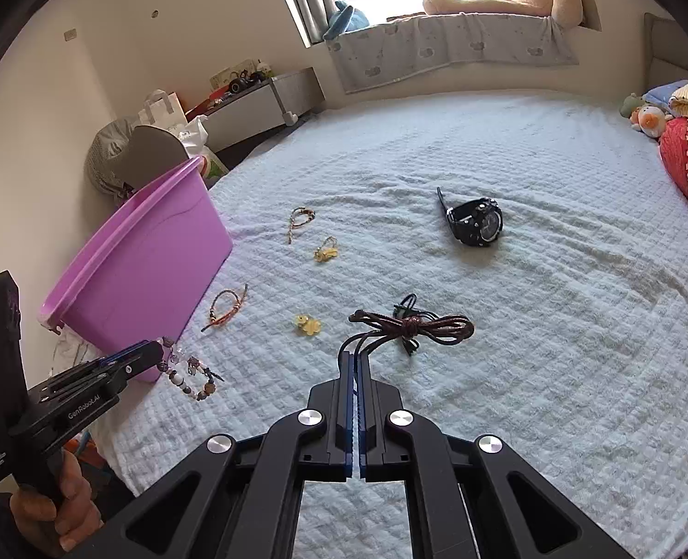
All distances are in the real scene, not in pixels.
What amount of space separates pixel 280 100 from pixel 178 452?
1106 mm

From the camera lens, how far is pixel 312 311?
327 millimetres

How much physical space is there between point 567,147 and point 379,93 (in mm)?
978

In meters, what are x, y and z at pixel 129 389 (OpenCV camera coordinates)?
(-0.341, 0.167, 0.329)

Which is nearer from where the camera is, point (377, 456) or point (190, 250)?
point (377, 456)

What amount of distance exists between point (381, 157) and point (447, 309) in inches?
17.25

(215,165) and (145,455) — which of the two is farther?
(215,165)

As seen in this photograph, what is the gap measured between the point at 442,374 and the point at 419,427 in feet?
0.560

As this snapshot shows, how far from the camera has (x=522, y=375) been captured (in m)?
0.197

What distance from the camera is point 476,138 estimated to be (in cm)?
55.3

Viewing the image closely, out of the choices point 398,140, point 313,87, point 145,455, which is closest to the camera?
point 145,455

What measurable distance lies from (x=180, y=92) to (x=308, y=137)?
118.8 cm

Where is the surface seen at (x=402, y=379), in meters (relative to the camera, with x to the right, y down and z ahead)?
(0.051, 0.087, 0.232)

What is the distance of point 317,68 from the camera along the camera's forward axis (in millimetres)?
1125

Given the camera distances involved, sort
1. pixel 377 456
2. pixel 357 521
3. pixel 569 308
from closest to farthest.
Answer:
pixel 377 456 < pixel 357 521 < pixel 569 308

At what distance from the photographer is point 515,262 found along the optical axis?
280 mm

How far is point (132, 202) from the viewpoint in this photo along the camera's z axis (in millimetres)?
475

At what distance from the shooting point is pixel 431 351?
0.244 meters

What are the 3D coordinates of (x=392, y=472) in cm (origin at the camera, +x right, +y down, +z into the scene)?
(1.3, 5.2, 6.3)

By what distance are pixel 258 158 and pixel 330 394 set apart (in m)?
1.016

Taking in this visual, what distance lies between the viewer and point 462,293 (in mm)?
276

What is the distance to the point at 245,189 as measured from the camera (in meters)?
0.712

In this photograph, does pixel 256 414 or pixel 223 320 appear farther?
pixel 223 320
